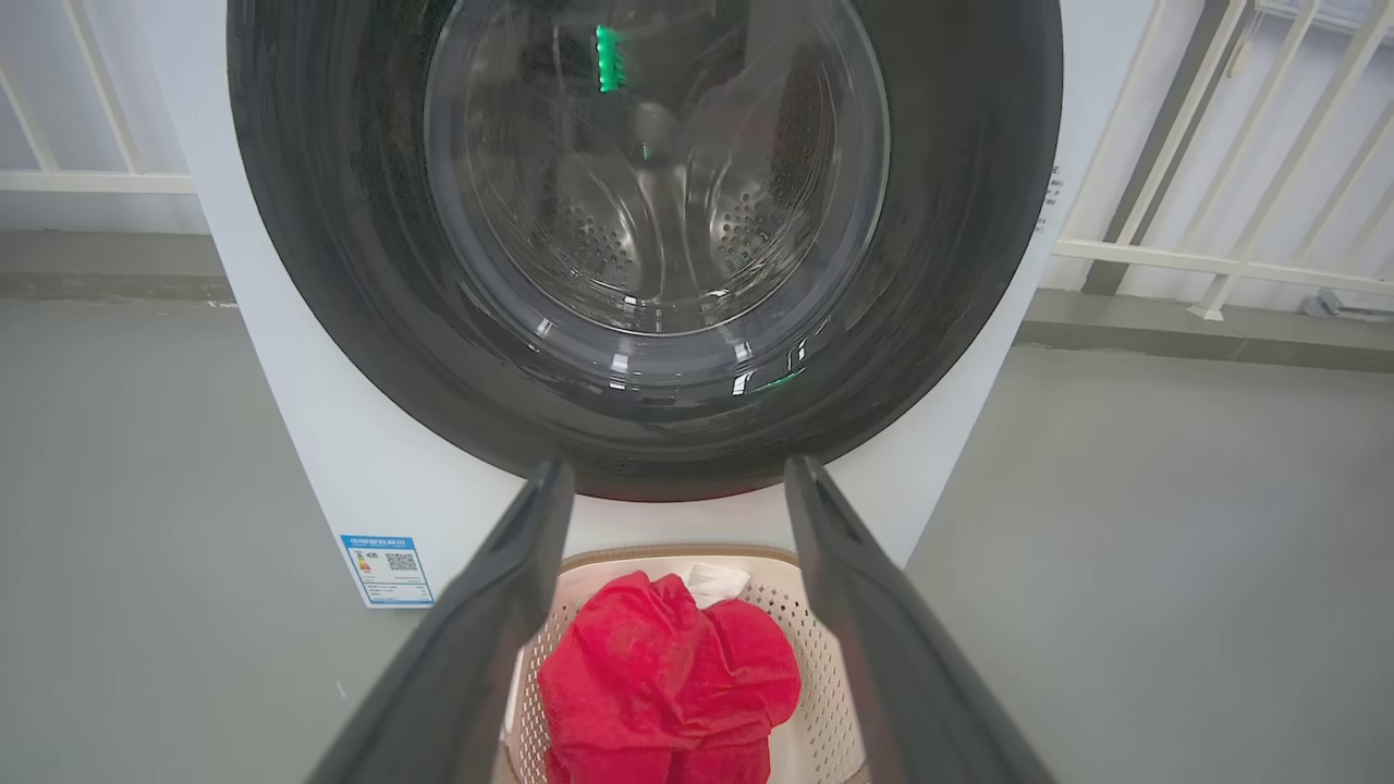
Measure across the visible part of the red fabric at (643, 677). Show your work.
True span ~ 22.9 cm
Endpoints: (538, 677), (799, 677)
Span in pixels = 799 - 538 = 261 px
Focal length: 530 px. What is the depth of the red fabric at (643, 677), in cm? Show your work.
Depth = focal length * true span / span in pixels = 530 * 22.9 / 261 = 46.5 cm
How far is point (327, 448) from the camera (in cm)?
44.2
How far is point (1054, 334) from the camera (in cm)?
138.5
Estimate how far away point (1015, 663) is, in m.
0.61
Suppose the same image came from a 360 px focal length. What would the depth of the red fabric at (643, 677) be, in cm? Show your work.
Depth = focal length * true span / span in pixels = 360 * 22.9 / 261 = 31.6 cm
